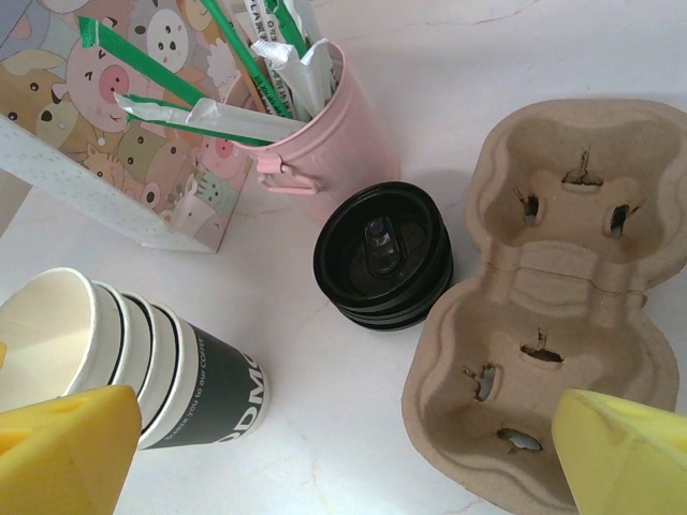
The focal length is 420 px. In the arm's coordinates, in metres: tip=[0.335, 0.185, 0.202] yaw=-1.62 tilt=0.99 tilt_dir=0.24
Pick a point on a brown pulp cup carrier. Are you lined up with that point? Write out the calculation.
Brown pulp cup carrier: pixel (575, 208)
Going straight down, the gripper lands at: (456, 440)
Offset right in the image: about 0.081 m
Offset up in the image: about 0.128 m
Image right, in the arm's axes = (cos(yaw), sin(yaw)) = (cos(-1.62), sin(-1.62)) = (-0.049, -0.999)
Image up, in the arm's axes = (-sin(yaw), cos(yaw)) = (0.999, -0.049)
Move = offset right * image right + offset up * image up = 0.081 * (-0.049, -0.999) + 0.128 * (0.999, -0.049) = (0.124, -0.087) m
Target = tip + move = (0.335, 0.185) + (0.124, -0.087) = (0.459, 0.098) m
Distance to move = sqrt(0.124^2 + (-0.087)^2) = 0.151 m
Lined up (within 0.02 m)? 0.151 >= 0.02, so no
